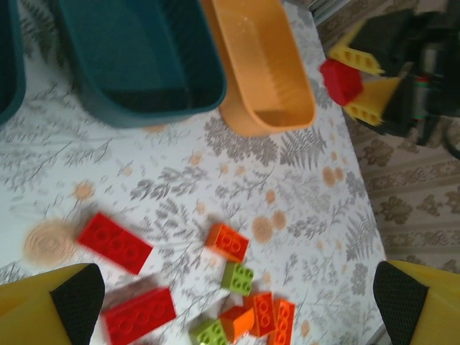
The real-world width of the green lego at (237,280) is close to 3.7 centimeters.
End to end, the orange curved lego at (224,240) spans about 5.3 centimeters.
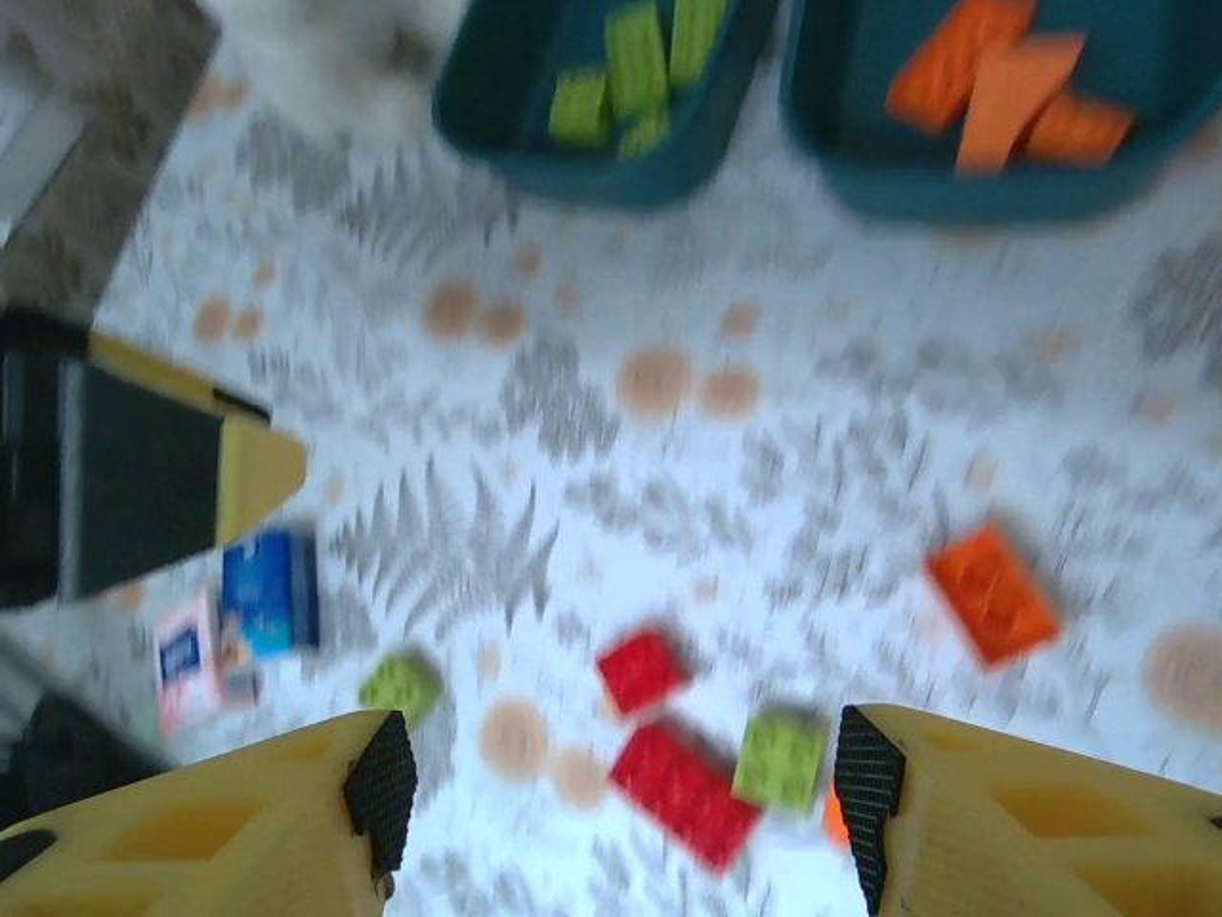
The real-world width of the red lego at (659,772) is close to 3.3 centimeters.
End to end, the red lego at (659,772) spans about 6.2 centimeters.
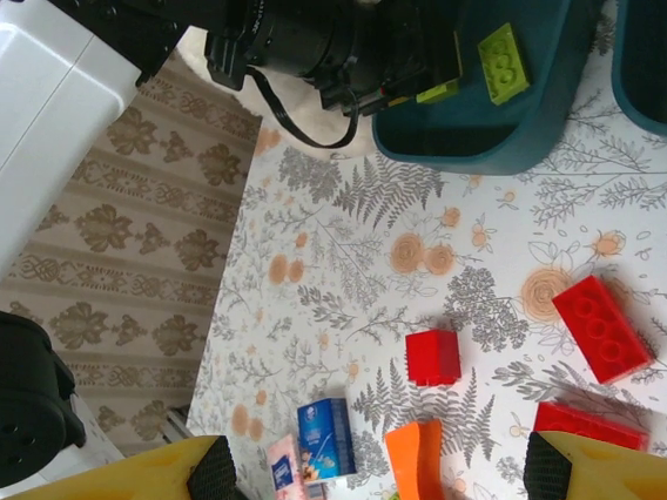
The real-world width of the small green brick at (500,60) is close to 3.1 centimeters.
